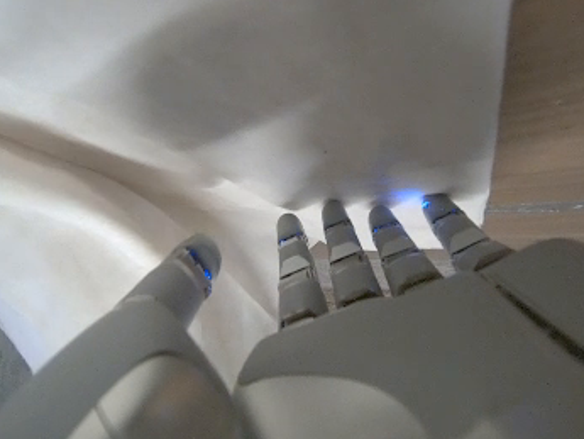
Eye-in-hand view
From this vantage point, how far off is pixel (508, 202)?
Pixel (508, 202) sits about 20.2 cm away.

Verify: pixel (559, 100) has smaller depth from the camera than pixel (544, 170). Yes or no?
Yes.

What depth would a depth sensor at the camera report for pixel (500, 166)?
Depth: 15.2 cm.

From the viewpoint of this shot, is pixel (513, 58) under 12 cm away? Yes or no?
Yes.

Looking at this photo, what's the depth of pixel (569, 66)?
8.7 cm, roughly.

